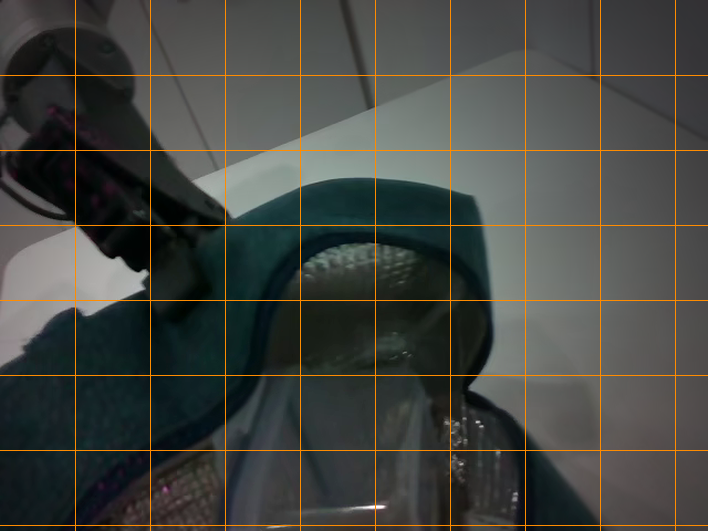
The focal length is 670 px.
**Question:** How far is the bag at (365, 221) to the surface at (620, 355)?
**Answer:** 23.1 centimetres.

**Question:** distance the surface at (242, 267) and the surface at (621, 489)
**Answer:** 22.6 centimetres.

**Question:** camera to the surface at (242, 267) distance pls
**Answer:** 21.8 centimetres.

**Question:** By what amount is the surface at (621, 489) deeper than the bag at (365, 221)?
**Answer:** 10.7 centimetres.

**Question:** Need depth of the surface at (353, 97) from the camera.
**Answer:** 151.5 centimetres.

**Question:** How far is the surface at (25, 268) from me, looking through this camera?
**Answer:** 63.9 centimetres.

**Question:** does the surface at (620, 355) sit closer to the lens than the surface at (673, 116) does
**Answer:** Yes.

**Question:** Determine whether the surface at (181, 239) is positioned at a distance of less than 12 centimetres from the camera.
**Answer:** No.

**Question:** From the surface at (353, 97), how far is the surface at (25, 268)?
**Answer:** 100.2 centimetres.

